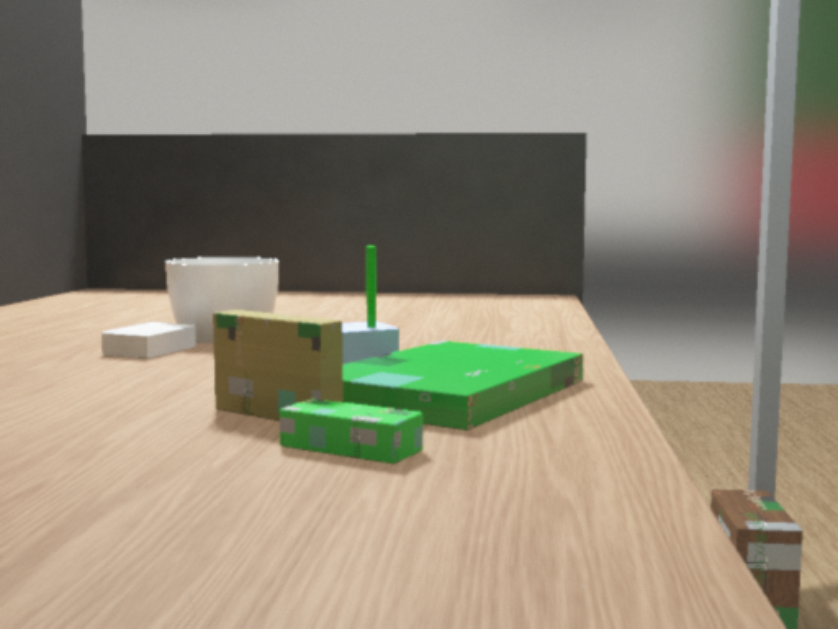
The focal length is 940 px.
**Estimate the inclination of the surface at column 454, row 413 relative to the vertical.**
0°

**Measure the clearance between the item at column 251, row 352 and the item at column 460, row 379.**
2.1cm

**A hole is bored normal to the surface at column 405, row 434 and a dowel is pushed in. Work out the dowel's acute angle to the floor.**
0°

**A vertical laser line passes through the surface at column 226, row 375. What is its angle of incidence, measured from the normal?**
90°

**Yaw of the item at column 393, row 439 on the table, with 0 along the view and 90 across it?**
62°

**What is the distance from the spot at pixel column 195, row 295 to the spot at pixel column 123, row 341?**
9.7cm

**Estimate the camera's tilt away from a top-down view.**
83°

